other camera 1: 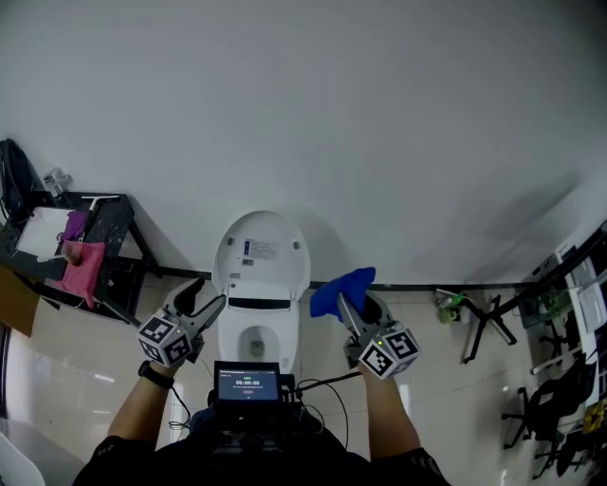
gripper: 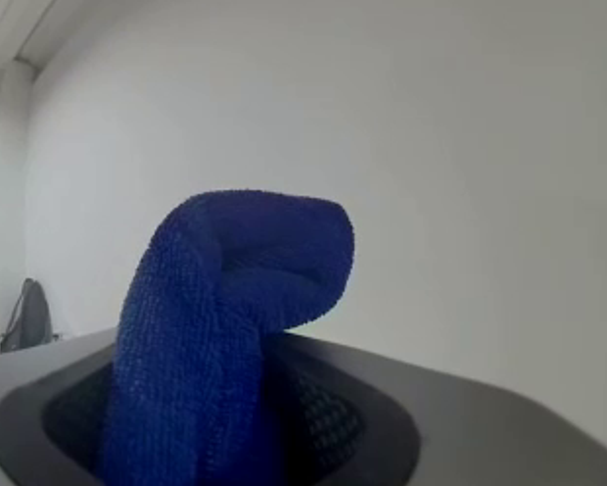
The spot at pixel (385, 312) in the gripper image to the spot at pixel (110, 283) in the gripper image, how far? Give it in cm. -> They're about 75.5 cm apart.
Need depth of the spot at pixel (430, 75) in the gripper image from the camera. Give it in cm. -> Depth: 47.3 cm.
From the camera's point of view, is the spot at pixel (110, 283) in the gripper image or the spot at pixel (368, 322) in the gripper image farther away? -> The farther one is the spot at pixel (110, 283) in the gripper image.
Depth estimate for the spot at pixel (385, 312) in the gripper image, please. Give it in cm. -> It's 50.2 cm away.
